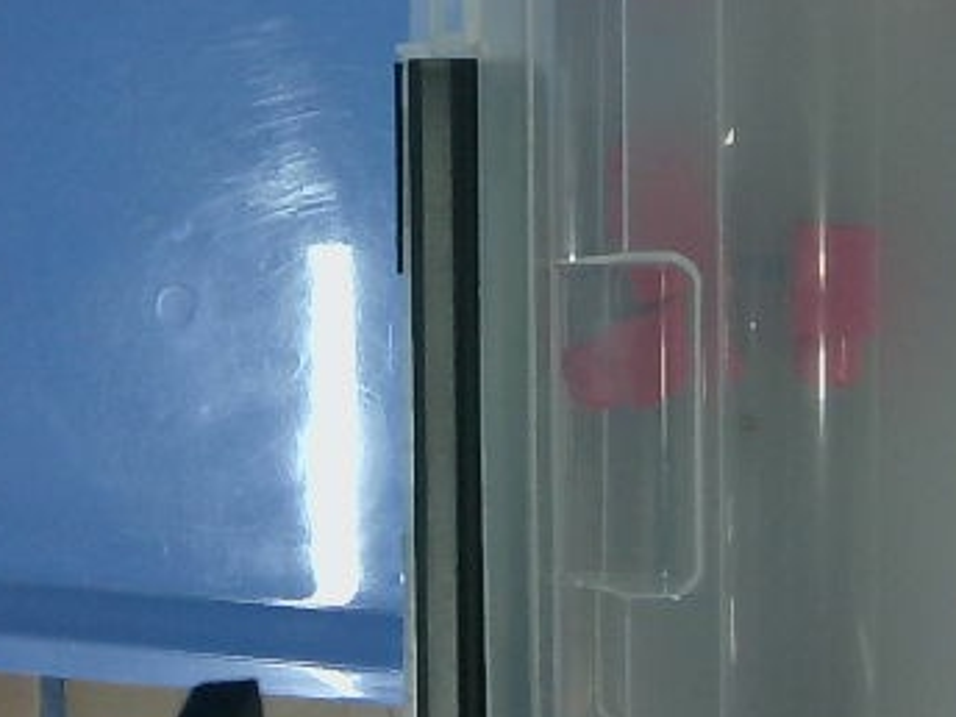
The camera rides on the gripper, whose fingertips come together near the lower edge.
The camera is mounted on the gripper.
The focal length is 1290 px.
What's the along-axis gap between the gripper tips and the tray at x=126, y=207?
33.5 centimetres
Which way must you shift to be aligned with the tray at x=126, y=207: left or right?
left
